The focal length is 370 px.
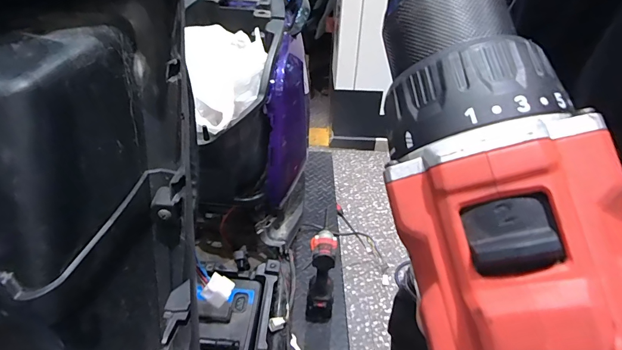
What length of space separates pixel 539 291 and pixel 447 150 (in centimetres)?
3.8

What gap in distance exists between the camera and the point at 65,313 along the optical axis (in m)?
0.19

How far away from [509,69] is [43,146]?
0.20m

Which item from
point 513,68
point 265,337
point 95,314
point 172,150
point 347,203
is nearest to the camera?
point 513,68

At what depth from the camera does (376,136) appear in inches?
76.15

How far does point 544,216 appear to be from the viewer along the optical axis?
0.278 feet

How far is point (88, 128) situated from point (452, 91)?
0.19 metres

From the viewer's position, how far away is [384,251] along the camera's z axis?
141.8 centimetres

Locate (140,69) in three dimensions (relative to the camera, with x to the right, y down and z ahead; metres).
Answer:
(-0.111, -0.069, 0.241)

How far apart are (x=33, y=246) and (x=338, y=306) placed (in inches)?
39.03

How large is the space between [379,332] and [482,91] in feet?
4.04

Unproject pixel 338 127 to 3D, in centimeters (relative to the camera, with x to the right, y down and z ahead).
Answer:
(15.3, -27.1, 207.6)

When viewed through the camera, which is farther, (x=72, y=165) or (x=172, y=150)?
(x=172, y=150)

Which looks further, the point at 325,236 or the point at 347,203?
the point at 347,203

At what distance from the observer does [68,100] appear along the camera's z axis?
18.3 cm

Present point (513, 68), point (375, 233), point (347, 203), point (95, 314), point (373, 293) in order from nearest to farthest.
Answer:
point (513, 68), point (95, 314), point (373, 293), point (375, 233), point (347, 203)

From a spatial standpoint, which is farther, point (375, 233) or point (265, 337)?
point (375, 233)

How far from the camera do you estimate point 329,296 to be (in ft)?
3.29

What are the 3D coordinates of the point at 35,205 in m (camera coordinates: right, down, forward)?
(-0.130, 0.014, 0.173)

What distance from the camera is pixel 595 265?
8.1cm

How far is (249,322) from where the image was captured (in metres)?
0.70

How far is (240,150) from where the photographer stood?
0.73m
